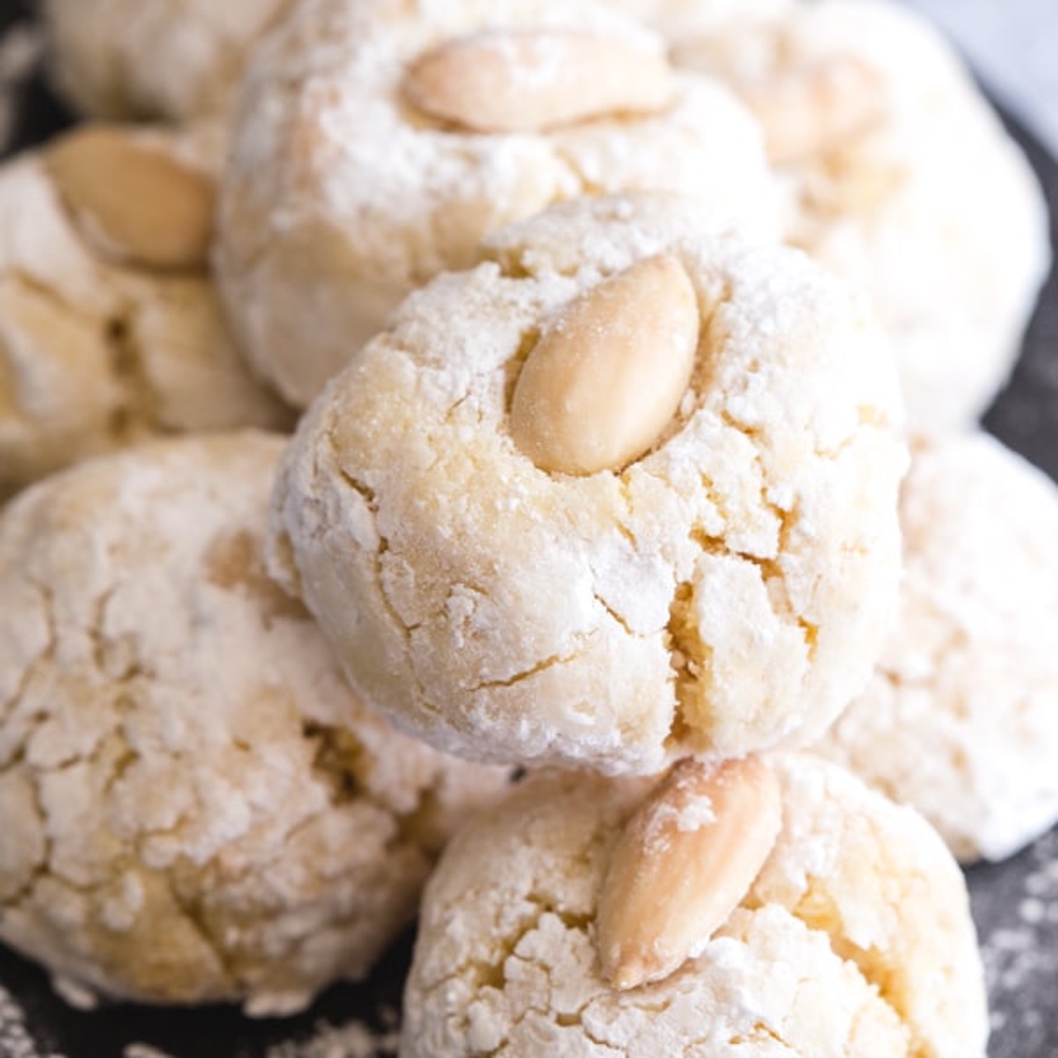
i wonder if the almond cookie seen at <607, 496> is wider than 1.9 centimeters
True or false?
true

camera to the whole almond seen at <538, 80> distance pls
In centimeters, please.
19.2

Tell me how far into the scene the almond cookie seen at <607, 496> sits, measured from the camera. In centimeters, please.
16.5

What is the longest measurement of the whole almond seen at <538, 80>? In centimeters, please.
2.2

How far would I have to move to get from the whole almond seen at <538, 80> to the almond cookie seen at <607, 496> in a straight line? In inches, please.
1.8

